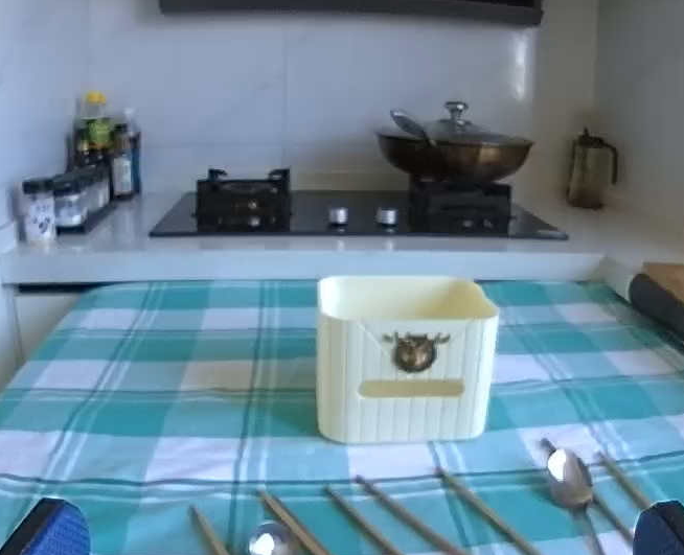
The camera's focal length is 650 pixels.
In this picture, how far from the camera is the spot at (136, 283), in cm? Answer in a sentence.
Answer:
It's roughly 99.6 cm from the lens.
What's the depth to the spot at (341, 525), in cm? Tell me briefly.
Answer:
Close to 47.0 cm.
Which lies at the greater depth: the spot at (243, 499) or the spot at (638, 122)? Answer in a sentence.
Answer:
The spot at (638, 122) is the more distant one.
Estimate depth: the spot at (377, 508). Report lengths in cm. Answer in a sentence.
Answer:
The spot at (377, 508) sits about 49.2 cm away.
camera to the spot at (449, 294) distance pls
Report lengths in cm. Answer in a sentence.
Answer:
It's roughly 66.5 cm from the lens.
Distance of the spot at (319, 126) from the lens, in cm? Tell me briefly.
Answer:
Approximately 151.2 cm.
